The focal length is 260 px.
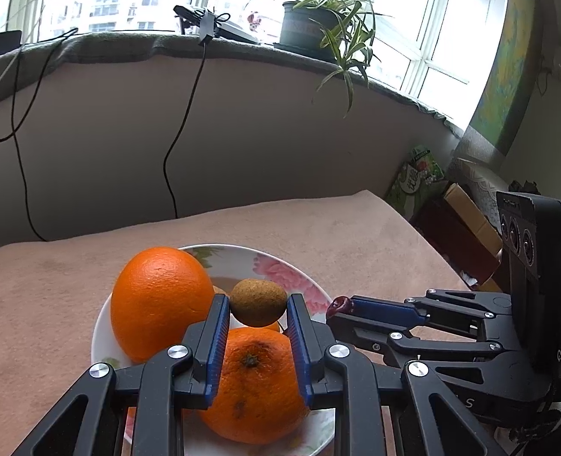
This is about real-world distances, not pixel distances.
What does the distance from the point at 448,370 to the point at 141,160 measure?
0.40m

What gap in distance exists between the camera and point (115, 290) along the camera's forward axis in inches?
4.85

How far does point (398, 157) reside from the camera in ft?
2.35

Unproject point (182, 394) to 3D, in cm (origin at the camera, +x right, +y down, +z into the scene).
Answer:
(-2.7, 4.8, 6.1)

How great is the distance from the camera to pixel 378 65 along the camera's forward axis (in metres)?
1.43

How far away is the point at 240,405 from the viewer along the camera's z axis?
0.10m

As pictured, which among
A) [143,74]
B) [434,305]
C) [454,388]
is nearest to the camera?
[454,388]

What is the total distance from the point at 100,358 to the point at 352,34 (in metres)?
0.45

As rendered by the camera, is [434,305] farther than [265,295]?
Yes

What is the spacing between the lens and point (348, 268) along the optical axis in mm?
287

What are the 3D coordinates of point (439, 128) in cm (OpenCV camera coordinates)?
(55.5, -34.2, 74.4)

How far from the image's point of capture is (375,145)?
2.018 ft

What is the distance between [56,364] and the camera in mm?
117

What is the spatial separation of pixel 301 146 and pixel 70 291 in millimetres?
442

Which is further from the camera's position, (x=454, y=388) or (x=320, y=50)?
(x=320, y=50)

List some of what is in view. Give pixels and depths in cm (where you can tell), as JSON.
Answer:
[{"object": "brown round fruit", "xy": [258, 303], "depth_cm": 11.6}, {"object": "dark red cherry", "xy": [339, 305], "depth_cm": 17.1}, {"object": "potted plant", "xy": [307, 26], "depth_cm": 38.0}, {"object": "flowered white plate", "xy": [307, 288]}]

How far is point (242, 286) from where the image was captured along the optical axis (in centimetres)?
12.3

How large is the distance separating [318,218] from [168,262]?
24.0 cm
